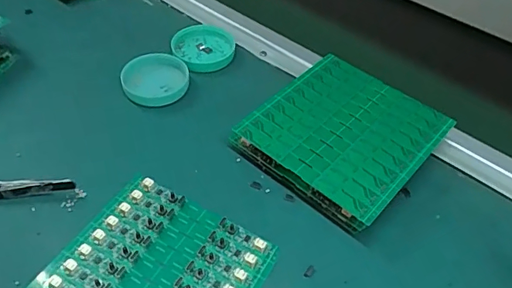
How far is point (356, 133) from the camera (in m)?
0.38
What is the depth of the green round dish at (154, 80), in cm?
44.8
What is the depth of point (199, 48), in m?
0.48
